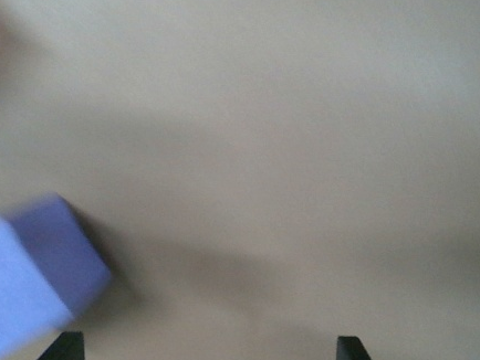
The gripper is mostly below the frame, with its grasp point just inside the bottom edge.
How far in the gripper's pointing direction does the purple block located at (7, 279) lie beyond the fingertips? Answer: 46 mm.
To aim at the purple block located at (7, 279), where should the TCP go, across and up or down? Answer: Left 103 mm / up 17 mm.
